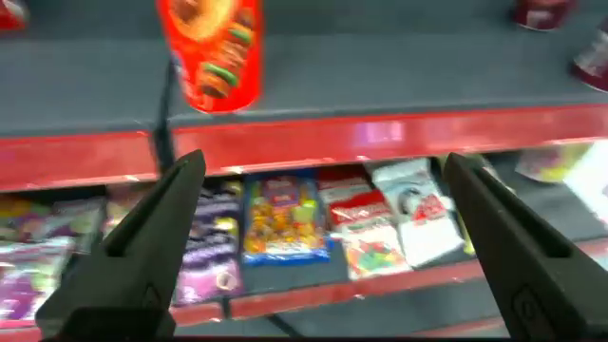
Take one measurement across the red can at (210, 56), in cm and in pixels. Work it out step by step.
True size ≈ 6.0 cm
Edges: (177, 56), (261, 56)
Size in the image = 261 - 177 = 84 px
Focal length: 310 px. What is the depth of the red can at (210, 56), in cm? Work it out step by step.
Distance from the camera = focal length × true size / size in the image = 310 × 6.0 / 84 = 22.1 cm
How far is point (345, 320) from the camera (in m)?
0.916
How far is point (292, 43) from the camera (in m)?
0.333
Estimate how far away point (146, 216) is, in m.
0.090
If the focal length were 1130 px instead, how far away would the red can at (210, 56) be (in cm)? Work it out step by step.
Distance from the camera = focal length × true size / size in the image = 1130 × 6.0 / 84 = 80.7 cm
